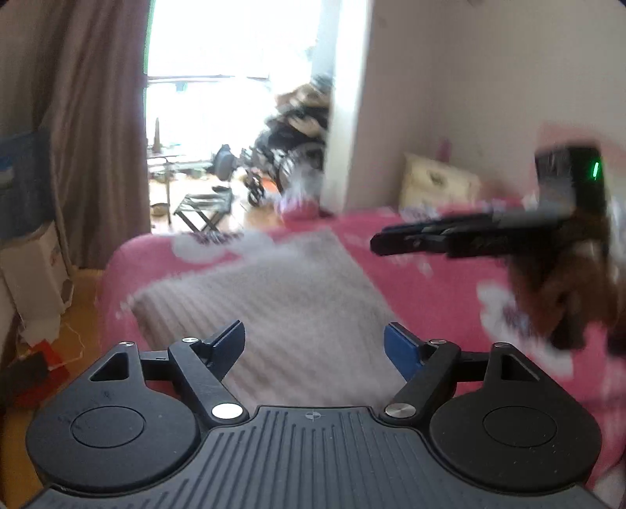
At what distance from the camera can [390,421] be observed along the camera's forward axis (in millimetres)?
57

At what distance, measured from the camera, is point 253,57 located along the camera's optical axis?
2.553 meters

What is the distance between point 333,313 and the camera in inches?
9.43

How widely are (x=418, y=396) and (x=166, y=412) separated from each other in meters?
0.062

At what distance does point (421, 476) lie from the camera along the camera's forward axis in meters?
0.042

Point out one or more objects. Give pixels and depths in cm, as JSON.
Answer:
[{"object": "cream pillow", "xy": [438, 184], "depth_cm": 160.2}, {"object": "wall", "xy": [450, 78], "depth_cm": 168.6}, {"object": "pink bed", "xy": [442, 290], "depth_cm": 48.4}, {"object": "striped grey garment", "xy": [274, 298], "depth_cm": 26.2}]

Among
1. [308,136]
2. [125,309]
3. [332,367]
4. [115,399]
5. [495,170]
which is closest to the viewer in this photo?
[115,399]

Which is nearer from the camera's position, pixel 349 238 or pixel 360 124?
pixel 349 238

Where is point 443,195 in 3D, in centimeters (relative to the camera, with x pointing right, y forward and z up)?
(75.7, 158.5, 36.7)

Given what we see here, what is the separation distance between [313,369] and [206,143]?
3.065m

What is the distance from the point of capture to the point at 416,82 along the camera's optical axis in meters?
1.670

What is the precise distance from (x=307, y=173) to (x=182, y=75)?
1.770 metres

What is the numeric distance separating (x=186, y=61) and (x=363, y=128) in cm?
200.5

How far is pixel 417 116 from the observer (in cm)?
179.5

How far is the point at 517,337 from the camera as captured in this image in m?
0.377

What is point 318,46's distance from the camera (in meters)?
1.963

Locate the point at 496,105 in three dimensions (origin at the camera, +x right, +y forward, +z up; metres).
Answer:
(1.205, 1.471, 1.014)

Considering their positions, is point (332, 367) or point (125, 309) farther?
point (125, 309)
